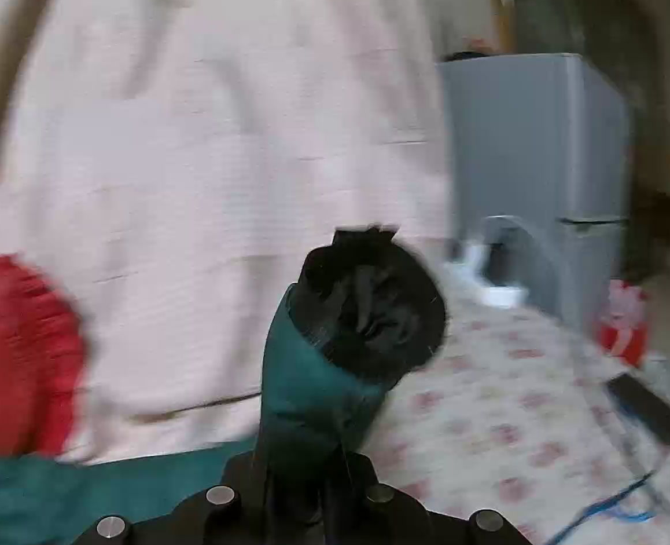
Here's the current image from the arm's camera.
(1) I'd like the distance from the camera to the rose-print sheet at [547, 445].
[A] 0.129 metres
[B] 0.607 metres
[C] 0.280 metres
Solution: [C] 0.280 metres
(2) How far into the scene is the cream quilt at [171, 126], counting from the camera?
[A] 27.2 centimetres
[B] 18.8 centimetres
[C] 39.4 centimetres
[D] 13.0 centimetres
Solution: [C] 39.4 centimetres
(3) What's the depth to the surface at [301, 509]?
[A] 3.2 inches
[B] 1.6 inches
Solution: [A] 3.2 inches
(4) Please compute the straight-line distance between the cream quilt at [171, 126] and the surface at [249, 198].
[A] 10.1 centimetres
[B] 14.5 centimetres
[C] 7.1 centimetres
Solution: [B] 14.5 centimetres
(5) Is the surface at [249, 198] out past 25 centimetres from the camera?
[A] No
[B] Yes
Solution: [B] Yes
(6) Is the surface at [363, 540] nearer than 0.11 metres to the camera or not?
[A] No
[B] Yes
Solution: [B] Yes
